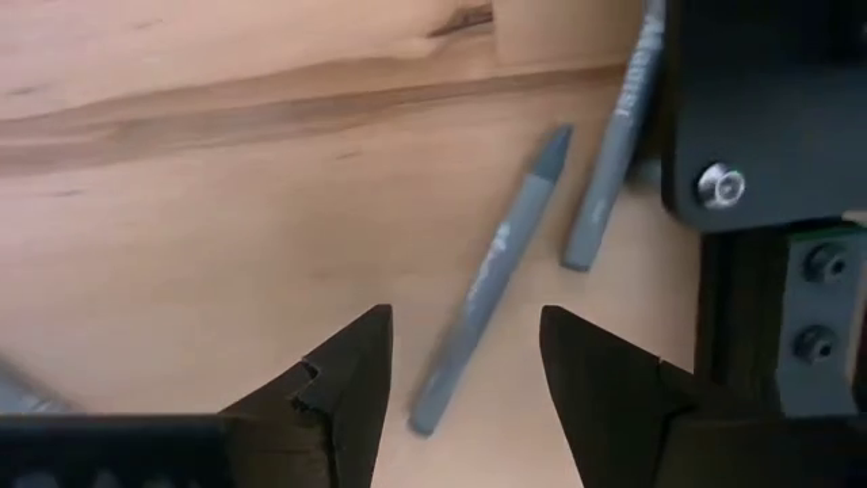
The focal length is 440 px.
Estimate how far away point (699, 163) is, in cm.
8.8
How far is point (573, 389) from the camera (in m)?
0.087
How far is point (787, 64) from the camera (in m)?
0.084
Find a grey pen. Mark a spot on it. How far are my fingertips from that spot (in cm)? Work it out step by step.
Where the fingertips would meet: pixel (471, 320), depth: about 10.9 cm
Grey pen: pixel (512, 237), depth: about 10.8 cm
Ahead = object depth - fingertip depth = 10.8 - 10.9 = -0.1 cm
Right of the fingertips: about 1.0 cm
Down from the fingertips: about -2.0 cm
Straight-line distance = sqrt(ahead^2 + right^2 + down^2) = sqrt((-0.1)^2 + 1.0^2 + (-2.0)^2) = 2.2 cm
